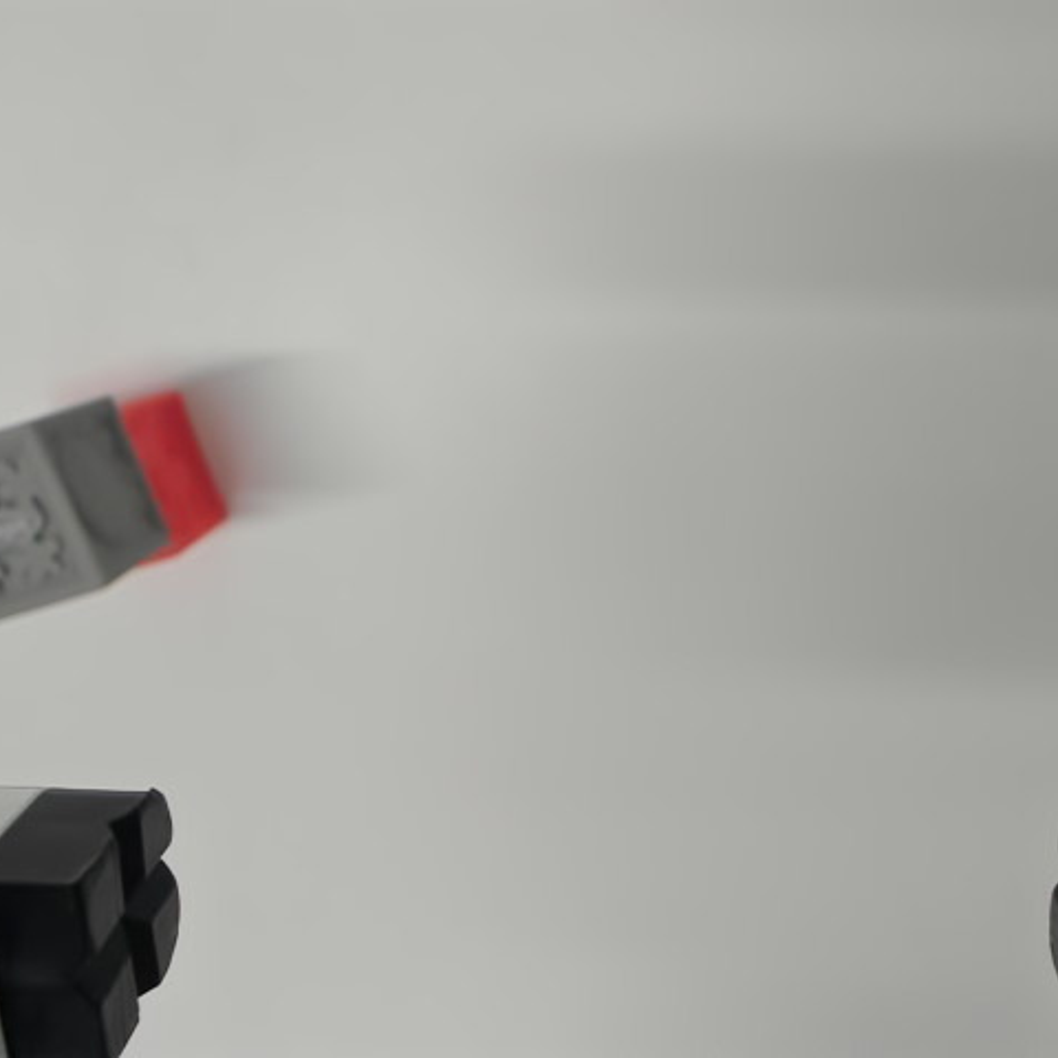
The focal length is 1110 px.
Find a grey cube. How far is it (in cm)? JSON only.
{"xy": [34, 512], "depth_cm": 33.9}
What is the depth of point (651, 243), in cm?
41.8
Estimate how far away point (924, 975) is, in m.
0.495
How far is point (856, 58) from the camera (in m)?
0.400
